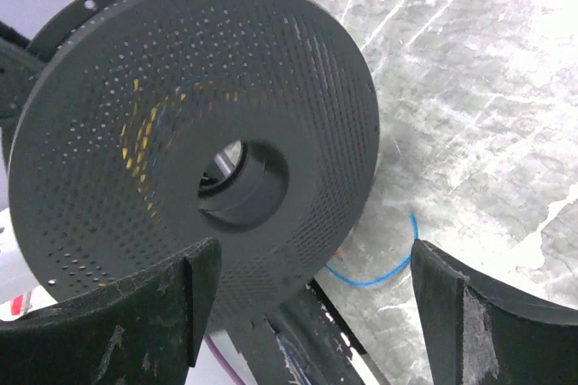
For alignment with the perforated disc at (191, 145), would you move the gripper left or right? Left
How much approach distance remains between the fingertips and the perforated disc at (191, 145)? Roughly 52mm
